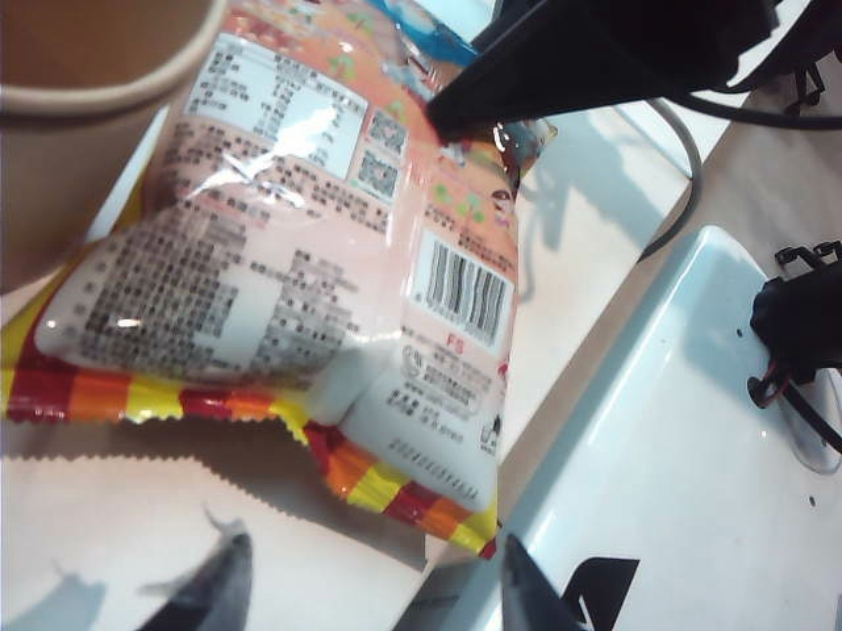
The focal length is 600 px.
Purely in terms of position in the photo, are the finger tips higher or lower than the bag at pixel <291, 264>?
Lower
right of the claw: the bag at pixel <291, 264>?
No
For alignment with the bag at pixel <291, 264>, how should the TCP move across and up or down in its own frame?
Left by 2.5 centimetres / up by 2.1 centimetres
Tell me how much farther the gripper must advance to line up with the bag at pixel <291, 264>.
~6.6 centimetres
